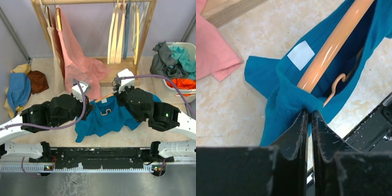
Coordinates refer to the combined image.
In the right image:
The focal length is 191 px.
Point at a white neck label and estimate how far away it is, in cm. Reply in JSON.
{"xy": [301, 55], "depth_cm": 18.2}
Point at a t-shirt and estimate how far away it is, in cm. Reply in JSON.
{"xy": [263, 78], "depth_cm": 45.7}
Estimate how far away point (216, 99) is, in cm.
44.1
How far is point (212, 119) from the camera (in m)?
0.428
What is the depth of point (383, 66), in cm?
54.8
